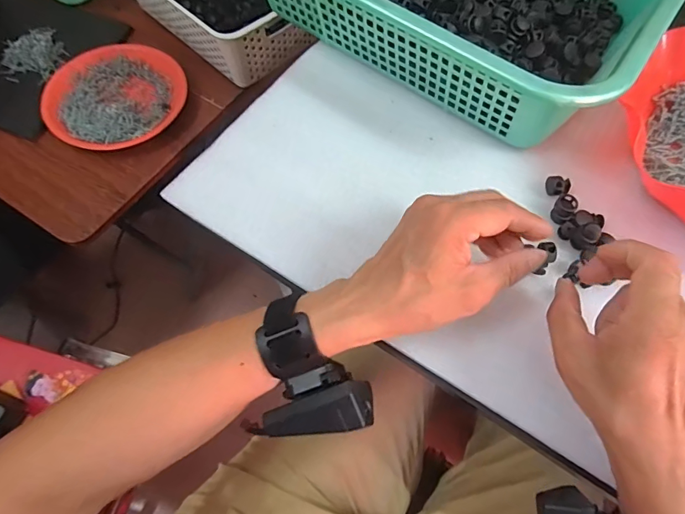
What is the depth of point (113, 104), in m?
0.653
